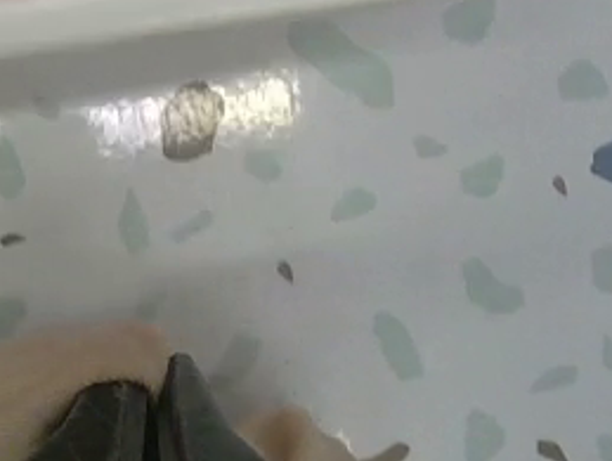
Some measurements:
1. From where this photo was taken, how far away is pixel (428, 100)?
About 0.232 m from the camera.
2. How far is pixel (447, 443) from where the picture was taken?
0.239 m or so.
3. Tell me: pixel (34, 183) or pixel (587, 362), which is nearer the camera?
Pixel (34, 183) is the nearer one.
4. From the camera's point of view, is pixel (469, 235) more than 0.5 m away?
no
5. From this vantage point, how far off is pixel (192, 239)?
Around 0.217 m.
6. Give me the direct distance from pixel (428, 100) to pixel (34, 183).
I'd say 0.096 m.
